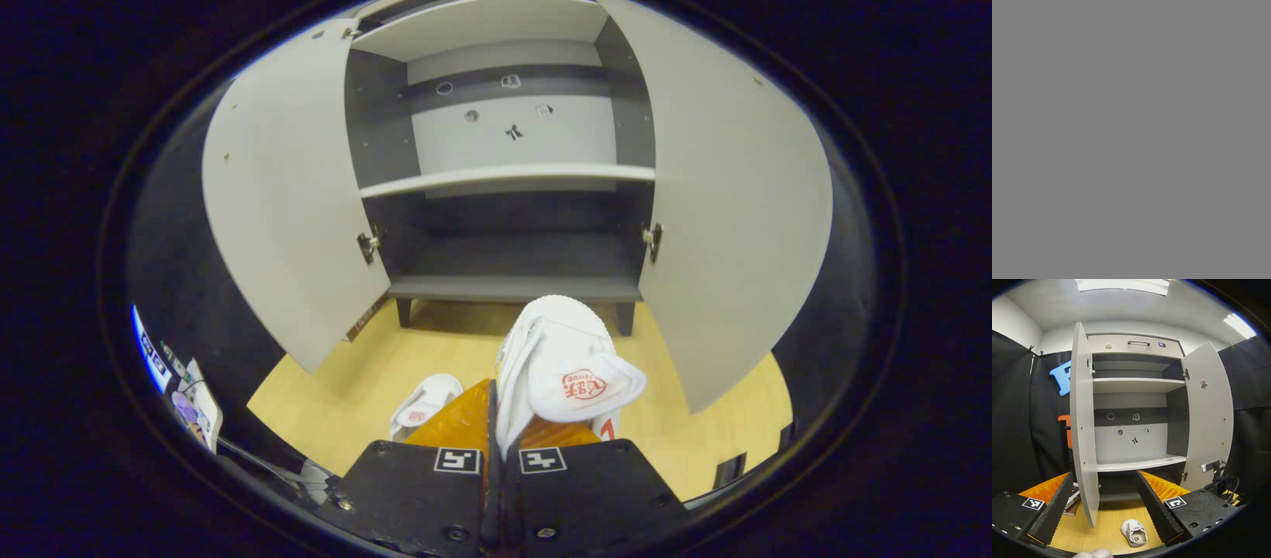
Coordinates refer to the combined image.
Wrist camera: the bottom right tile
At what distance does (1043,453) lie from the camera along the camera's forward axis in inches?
31.86

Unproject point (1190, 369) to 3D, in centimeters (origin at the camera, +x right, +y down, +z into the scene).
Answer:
(31.8, -28.2, 54.8)

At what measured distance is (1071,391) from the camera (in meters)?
0.223

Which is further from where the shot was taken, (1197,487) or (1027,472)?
(1027,472)

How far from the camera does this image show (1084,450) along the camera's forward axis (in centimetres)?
26.8

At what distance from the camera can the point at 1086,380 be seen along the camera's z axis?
1.088ft

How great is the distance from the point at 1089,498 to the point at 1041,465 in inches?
34.86

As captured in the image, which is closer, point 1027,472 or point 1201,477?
point 1201,477

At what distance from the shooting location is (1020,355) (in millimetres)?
582

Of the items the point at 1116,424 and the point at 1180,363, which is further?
the point at 1116,424

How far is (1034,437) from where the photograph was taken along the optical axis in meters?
0.786

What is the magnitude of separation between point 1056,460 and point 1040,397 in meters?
0.637

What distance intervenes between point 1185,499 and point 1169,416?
2.519 ft

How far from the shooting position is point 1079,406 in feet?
0.827

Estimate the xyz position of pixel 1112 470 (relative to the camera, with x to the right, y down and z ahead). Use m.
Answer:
(-0.071, 0.247, 0.470)

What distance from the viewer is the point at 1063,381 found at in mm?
920

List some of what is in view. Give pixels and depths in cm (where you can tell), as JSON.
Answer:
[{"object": "shoe cabinet", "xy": [1137, 407], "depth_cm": 81.2}, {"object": "dark handle", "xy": [1138, 343], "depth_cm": 54.9}, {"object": "white shoe", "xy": [1134, 533]}, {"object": "wooden floor", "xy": [1108, 527]}]

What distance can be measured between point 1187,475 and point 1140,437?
416 mm
